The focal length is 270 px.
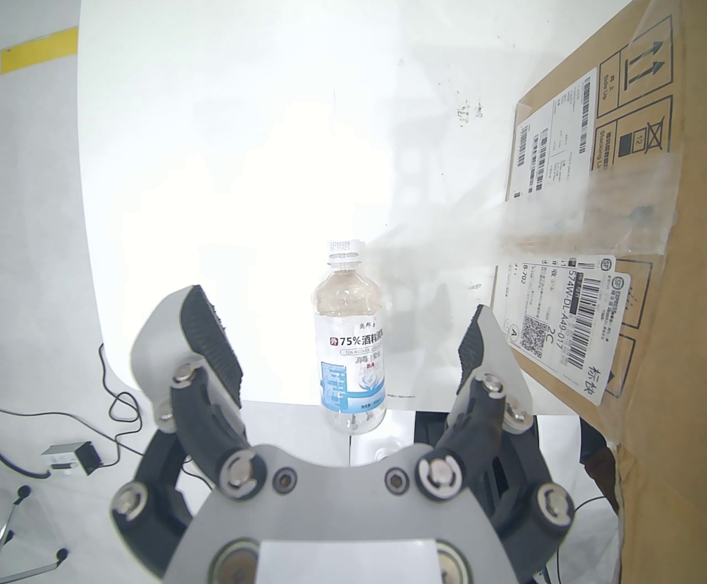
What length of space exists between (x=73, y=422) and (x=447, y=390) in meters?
1.555

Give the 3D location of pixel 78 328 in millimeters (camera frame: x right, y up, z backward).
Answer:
(-1033, -128, -972)

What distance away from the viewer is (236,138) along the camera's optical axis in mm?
255

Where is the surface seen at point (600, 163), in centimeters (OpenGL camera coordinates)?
(14.9, 7.6, -14.0)

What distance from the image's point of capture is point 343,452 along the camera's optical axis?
1.016 metres

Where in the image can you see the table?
(222, 166)

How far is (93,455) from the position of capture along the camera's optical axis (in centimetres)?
107.0

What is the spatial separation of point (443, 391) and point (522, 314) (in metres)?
0.128

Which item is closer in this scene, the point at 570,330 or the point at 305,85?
the point at 570,330

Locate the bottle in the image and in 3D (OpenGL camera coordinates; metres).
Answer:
(350,359), at (0.007, -0.053, -0.217)

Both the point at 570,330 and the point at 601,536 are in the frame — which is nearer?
the point at 570,330

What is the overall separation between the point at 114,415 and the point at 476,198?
1446 mm

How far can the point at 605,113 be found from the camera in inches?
5.24

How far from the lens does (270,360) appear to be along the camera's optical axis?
0.305m

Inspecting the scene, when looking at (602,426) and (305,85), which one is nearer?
(602,426)

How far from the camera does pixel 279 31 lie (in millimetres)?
233

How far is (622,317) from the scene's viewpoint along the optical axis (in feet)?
0.427

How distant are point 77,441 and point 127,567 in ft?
2.619

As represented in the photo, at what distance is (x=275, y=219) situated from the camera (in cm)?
27.1
